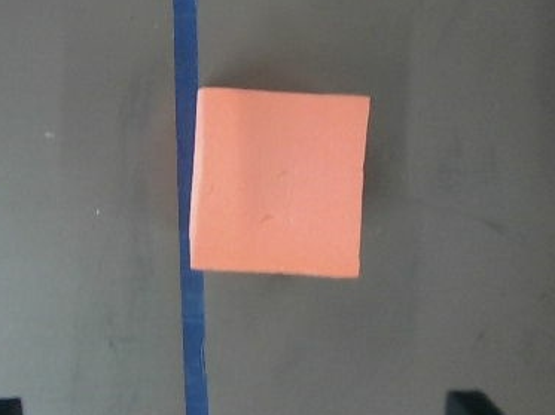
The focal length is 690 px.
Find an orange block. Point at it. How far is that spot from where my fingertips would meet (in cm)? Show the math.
Where the fingertips would meet: at (229, 410), depth ≈ 16.0 cm
Orange block: at (280, 155), depth ≈ 23.7 cm
Forward = object depth - fingertip depth = 23.7 - 16.0 = 7.7 cm
Right of the fingertips ≈ 2.3 cm
Down from the fingertips ≈ -6.0 cm
Total distance = √(forward² + right² + down²) = √(7.7² + 2.3² + (-6.0)²) = 10.0 cm
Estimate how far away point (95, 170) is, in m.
0.298
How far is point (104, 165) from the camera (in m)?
0.298
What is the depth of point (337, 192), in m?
0.237
